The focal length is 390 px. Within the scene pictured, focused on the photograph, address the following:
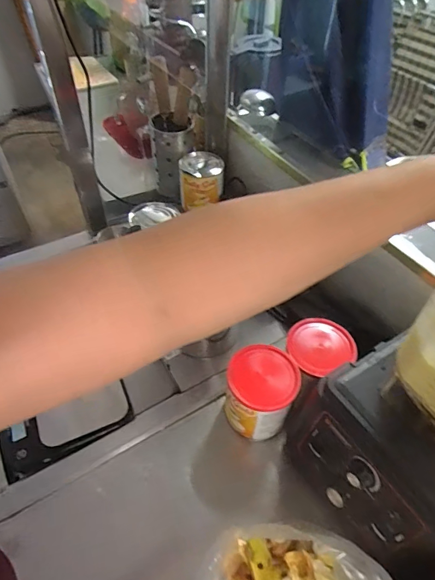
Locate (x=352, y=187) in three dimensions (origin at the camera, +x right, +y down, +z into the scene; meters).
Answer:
(0.082, -0.063, 0.239)

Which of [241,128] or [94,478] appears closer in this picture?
[94,478]

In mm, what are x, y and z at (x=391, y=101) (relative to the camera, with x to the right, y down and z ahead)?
(1037, -1128, 2354)

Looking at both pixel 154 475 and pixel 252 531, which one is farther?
pixel 154 475

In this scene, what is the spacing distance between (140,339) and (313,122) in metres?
1.100

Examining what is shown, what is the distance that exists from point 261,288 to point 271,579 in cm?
40.1

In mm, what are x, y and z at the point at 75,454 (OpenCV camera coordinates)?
(-214, 248, 594)

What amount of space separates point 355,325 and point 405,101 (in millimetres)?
2081

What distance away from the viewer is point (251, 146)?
92.5 cm

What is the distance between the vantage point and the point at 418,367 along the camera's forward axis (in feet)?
1.223

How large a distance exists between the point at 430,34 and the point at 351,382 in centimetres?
248.5

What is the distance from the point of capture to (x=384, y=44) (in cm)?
64.4

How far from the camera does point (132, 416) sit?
2.088 feet

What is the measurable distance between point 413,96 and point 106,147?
192.4 cm

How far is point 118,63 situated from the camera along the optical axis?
4.987 ft

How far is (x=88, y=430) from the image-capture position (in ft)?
1.946

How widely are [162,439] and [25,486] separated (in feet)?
0.665

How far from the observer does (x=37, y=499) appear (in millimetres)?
554

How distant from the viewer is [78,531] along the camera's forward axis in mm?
539

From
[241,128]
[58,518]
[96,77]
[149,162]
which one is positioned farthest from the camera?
[96,77]

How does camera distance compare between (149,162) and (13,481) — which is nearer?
(13,481)

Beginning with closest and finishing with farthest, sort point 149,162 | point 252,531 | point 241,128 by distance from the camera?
point 252,531, point 241,128, point 149,162

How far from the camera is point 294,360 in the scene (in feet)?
1.870
